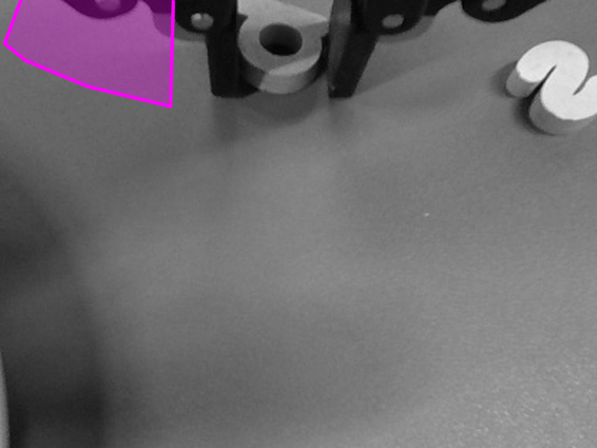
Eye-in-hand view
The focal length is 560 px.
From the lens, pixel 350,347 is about 0.134 m away.
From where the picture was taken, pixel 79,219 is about 0.142 m away.
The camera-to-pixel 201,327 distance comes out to 0.134 m.
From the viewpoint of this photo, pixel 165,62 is 0.161 m away.
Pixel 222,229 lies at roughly 0.143 m from the camera.
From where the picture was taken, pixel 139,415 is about 0.125 m away.
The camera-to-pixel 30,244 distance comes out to 0.139 m.
